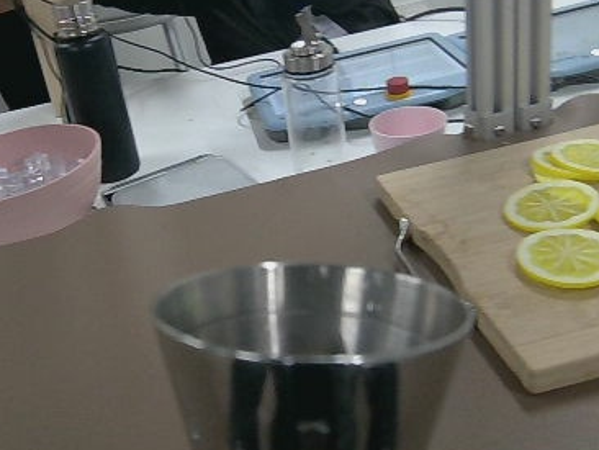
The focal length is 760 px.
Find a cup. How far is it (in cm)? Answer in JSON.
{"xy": [310, 369], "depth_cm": 13.2}
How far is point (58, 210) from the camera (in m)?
0.77
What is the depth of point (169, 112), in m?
1.17
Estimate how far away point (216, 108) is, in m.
1.14
